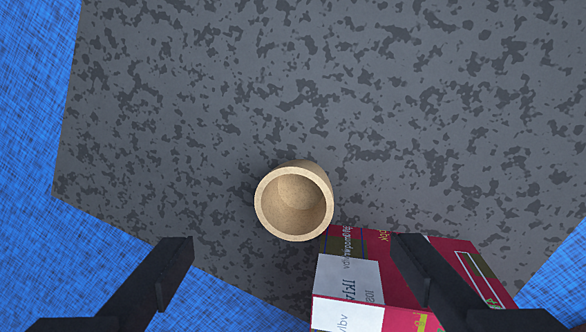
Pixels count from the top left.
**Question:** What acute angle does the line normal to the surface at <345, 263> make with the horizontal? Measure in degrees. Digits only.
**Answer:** 0

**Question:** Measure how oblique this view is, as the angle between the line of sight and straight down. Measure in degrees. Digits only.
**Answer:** 19

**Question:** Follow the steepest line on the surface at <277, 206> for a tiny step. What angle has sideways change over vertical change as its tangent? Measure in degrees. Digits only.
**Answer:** 9

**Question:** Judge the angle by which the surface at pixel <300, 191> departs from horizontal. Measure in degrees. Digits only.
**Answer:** 0

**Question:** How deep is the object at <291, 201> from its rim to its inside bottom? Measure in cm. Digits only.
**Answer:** 2.9

